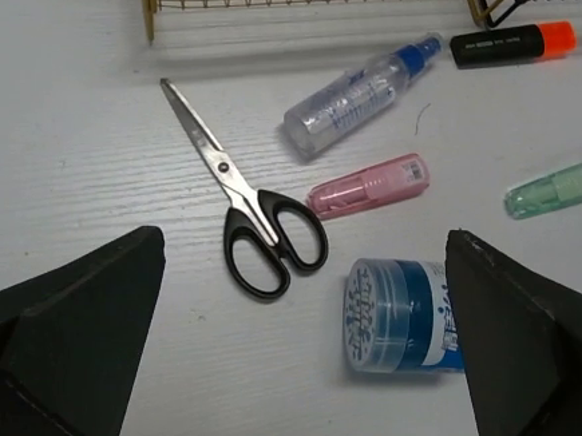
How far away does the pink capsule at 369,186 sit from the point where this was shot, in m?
0.346m.
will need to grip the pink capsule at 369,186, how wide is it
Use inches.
1.0in.
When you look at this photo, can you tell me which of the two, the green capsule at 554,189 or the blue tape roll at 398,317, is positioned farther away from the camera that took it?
The green capsule.
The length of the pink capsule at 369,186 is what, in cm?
8.5cm.
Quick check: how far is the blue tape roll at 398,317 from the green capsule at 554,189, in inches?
7.1in.
